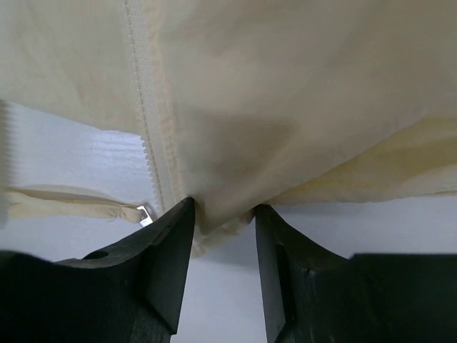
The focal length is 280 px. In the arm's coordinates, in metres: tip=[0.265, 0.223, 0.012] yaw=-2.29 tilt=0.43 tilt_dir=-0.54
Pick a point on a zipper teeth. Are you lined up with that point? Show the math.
Zipper teeth: pixel (136, 23)
Where the gripper would land: (223, 205)
Error right in the image ≈ -0.032 m
Error up in the image ≈ 0.086 m
Image right, in the arm's axes = (cos(yaw), sin(yaw)) = (cos(-2.29), sin(-2.29)) = (-0.659, -0.752)
Image up, in the arm's axes = (-sin(yaw), cos(yaw)) = (0.752, -0.659)
Move = error right * image right + error up * image up = -0.032 * (-0.659, -0.752) + 0.086 * (0.752, -0.659) = (0.086, -0.033) m
Goal = tip + move = (0.265, 0.223) + (0.086, -0.033) = (0.351, 0.190) m
Distance to move = sqrt(0.086^2 + (-0.033)^2) = 0.092 m
Lined up (within 0.02 m)? 0.092 >= 0.02, so no
